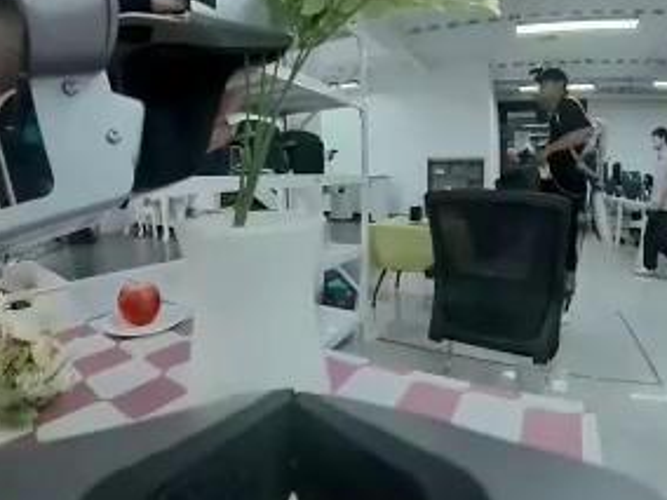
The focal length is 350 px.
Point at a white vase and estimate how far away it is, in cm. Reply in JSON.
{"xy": [254, 278], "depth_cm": 15.8}
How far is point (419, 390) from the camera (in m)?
0.400
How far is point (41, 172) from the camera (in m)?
0.097
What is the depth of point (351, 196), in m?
5.694
